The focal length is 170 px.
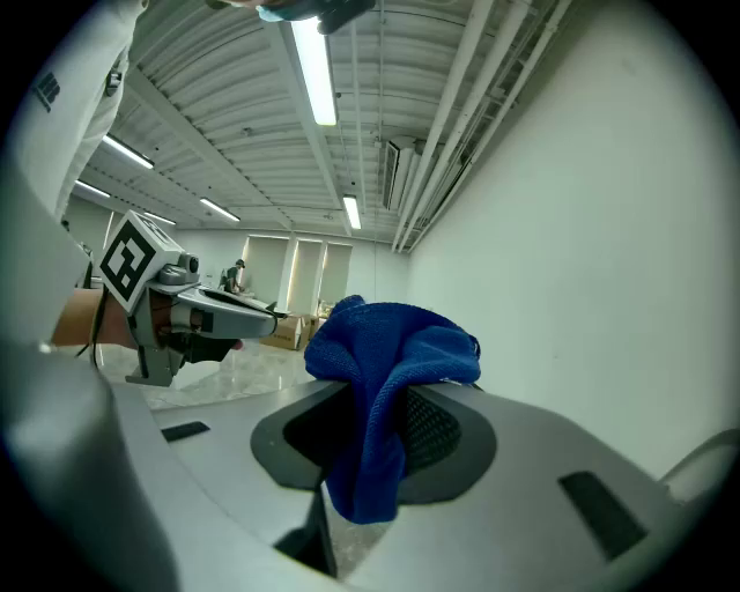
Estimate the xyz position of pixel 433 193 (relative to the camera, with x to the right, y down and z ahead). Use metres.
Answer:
(0.855, -1.345, 2.161)

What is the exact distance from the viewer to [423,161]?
1.506m

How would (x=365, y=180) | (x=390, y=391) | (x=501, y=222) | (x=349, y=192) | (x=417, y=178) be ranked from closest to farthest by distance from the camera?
(x=390, y=391)
(x=501, y=222)
(x=417, y=178)
(x=365, y=180)
(x=349, y=192)

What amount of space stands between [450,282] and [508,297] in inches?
39.80

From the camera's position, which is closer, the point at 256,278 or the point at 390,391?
the point at 390,391

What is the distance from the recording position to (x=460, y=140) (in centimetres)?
120.7

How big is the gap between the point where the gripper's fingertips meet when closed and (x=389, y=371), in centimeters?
2.0

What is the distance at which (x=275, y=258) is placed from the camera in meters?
4.662

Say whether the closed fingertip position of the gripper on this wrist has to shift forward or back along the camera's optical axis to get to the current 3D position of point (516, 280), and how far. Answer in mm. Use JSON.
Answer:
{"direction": "forward", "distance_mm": 753}

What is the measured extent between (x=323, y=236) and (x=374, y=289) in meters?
2.108

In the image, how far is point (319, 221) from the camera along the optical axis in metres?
4.471

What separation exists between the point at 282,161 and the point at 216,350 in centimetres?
318.1

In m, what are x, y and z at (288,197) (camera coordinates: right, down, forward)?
(-1.806, -2.053, 3.350)

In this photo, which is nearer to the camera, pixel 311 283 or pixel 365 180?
pixel 365 180

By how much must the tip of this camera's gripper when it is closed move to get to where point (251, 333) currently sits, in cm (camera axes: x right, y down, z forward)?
(-11.5, -0.9, 4.9)

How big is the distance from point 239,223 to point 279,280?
2.266m

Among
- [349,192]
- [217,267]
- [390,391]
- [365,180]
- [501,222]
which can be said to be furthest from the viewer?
[217,267]

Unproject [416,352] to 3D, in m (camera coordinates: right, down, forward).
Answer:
(0.027, 0.037, 0.100)

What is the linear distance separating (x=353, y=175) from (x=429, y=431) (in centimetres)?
309.9

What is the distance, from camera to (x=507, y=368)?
2.632 feet

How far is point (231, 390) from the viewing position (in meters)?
1.546

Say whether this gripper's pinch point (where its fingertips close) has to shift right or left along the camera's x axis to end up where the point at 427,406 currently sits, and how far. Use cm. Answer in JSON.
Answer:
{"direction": "right", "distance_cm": 3.4}

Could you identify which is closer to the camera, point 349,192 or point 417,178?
point 417,178

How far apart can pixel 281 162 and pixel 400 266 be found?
3.668 meters

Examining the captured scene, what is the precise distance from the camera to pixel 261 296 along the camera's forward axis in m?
4.578

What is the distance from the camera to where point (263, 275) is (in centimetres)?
461.2

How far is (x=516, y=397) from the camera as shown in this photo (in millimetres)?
665
